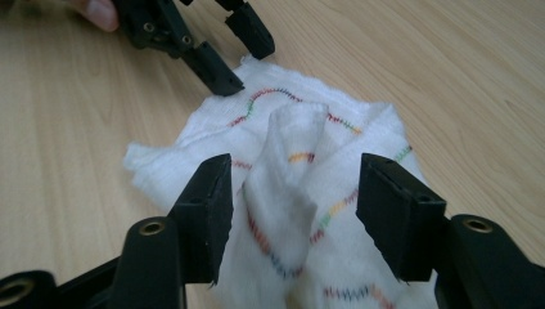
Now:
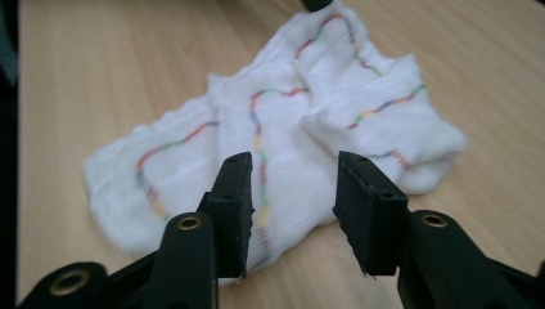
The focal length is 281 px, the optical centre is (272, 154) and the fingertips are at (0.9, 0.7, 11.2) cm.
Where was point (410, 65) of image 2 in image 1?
[391, 121]
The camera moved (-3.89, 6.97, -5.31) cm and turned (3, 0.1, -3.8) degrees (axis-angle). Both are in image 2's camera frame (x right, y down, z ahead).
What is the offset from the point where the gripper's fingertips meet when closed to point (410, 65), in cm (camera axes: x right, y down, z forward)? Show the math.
In image 1: (391, 121)
Lens distortion: small
Without the rotation = (391, 121) rotated by (-3, -0.1, 3.8) degrees = (391, 144)
Disparity in y = 144 - 65 = 79 px
Pixels from centre = 144 - 154 = -10 px
Depth = (focal length · move down - pixels from centre · move ahead) / disparity = (281 · 6.97 - (-10) · (-5.31)) / 79 = (1958.57 - 53.1) / 79 = 1905.47 / 79 = 24.1 cm
Right of the camera ≈ 12.1 cm
Down from the camera ≈ -7.8 cm
Offset = (right, down, depth) - fingertips = (12.1, -7.8, 24.1) - (0.9, 0.7, 11.2) = (11.2, -8.5, 12.9) cm
If I closed now, would that point be between the fingertips? no
